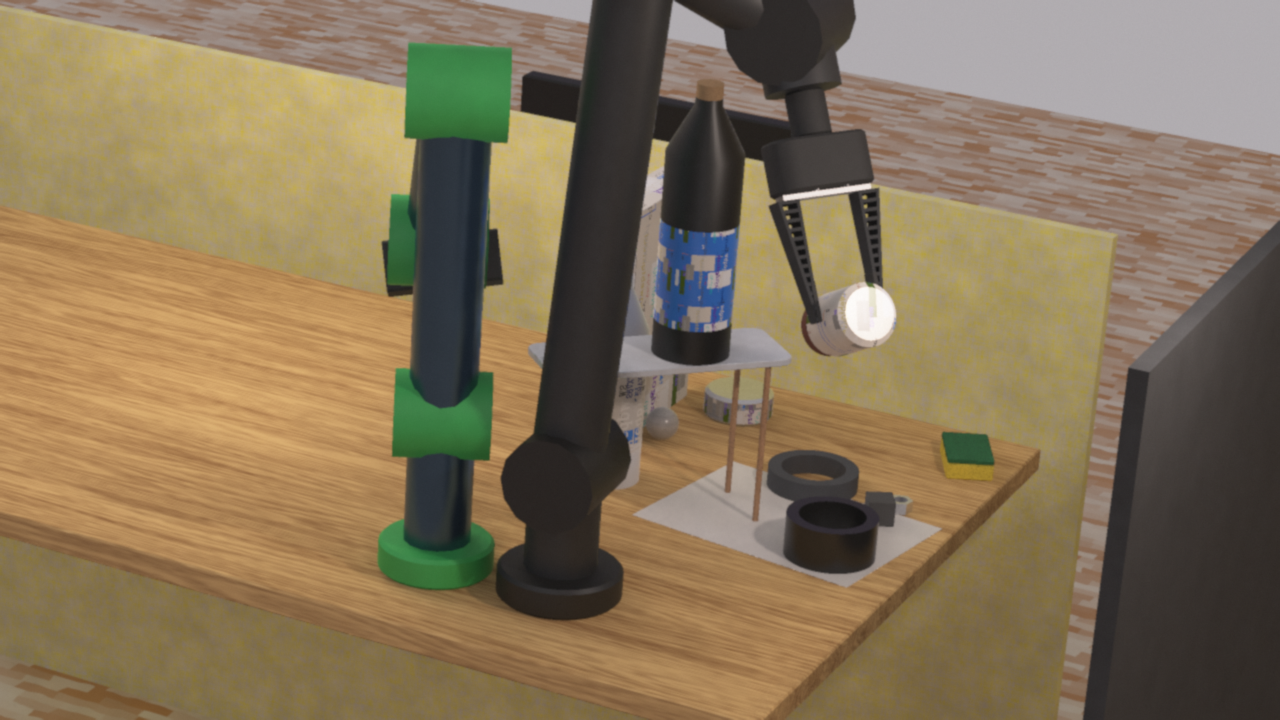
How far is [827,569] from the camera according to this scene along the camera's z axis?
11.431ft

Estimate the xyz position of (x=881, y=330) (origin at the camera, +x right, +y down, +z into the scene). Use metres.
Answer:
(0.238, -0.029, 3.129)

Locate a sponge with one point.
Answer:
(967,456)

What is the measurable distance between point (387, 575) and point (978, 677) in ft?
3.576

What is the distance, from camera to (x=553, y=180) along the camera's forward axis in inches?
167.54

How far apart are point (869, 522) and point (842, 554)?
0.053 meters

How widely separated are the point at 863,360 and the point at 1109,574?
124.2 cm

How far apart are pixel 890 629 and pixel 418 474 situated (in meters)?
1.064

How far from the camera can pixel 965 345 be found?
4060 millimetres

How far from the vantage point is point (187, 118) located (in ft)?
14.728

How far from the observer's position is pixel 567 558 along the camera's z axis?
333.6 cm

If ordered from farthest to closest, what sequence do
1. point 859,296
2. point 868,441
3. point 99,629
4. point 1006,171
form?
point 1006,171
point 99,629
point 868,441
point 859,296

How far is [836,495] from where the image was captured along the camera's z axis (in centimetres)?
366.5

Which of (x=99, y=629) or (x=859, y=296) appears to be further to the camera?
(x=99, y=629)

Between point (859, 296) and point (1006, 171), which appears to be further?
point (1006, 171)

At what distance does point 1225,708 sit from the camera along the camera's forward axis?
3463 millimetres

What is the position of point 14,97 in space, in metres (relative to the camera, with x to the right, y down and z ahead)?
(-0.909, -0.382, 4.613)

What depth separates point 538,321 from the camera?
4.332m

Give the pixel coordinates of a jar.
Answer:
(851, 320)
